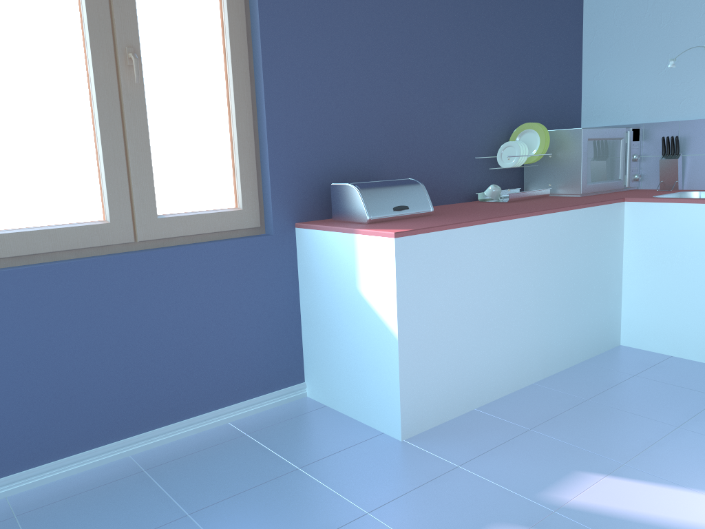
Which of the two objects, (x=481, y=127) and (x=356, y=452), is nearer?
(x=356, y=452)

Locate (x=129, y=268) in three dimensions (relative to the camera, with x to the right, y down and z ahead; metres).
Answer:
(-0.77, 0.02, 2.10)

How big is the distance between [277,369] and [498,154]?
159cm

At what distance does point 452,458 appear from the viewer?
80.4 inches

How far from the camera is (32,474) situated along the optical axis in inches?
77.4

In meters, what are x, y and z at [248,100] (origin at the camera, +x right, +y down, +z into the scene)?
(-0.40, -0.63, 2.37)

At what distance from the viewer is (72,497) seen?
1.91m

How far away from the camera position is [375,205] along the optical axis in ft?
7.79

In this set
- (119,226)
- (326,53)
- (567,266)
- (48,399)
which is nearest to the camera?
(48,399)

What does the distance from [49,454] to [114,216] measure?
0.81 metres

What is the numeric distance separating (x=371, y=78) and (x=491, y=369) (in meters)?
1.35

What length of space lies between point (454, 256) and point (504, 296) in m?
0.36

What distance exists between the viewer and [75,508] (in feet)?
6.05

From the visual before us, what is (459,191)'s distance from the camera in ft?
10.2

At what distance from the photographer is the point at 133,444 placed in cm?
217

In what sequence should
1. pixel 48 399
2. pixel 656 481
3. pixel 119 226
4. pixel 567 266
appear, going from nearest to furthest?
pixel 656 481 → pixel 48 399 → pixel 119 226 → pixel 567 266

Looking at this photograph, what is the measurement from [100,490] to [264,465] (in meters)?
0.52

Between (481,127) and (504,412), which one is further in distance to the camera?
(481,127)

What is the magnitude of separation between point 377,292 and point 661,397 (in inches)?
49.8

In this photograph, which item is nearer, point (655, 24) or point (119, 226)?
point (119, 226)

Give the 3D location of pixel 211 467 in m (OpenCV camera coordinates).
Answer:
(-0.47, 0.68, 2.06)

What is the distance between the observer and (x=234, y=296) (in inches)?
93.4

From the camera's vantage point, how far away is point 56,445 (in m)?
2.01
